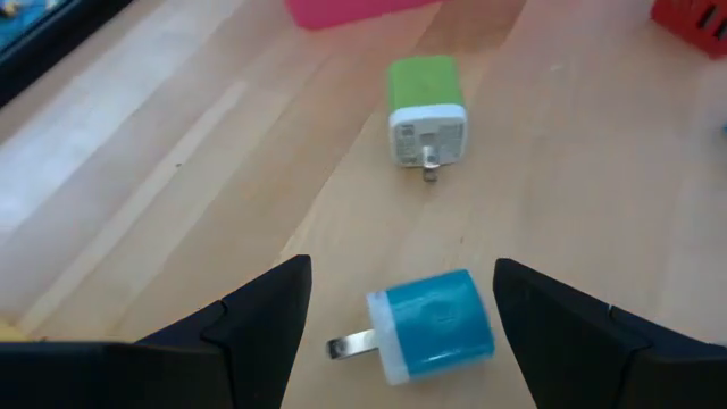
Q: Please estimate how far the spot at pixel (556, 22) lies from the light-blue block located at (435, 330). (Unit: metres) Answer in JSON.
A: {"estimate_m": 0.192}
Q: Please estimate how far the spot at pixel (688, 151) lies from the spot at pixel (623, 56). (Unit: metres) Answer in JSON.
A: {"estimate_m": 0.063}
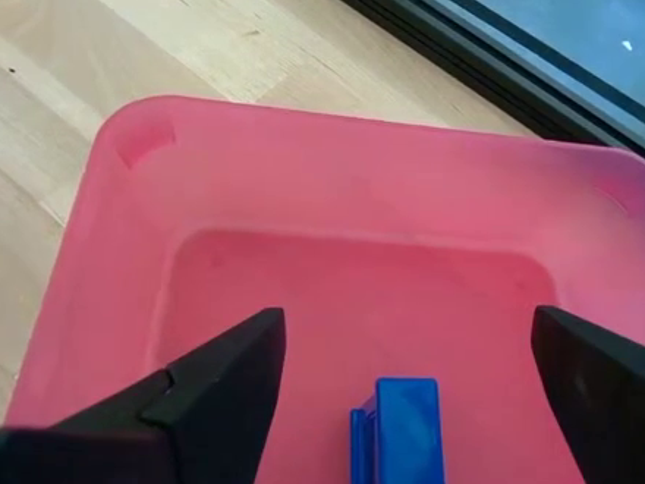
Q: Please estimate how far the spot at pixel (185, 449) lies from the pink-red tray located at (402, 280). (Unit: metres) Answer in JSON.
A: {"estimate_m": 0.149}
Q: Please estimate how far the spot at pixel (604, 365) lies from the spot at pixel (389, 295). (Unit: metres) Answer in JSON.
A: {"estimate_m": 0.126}
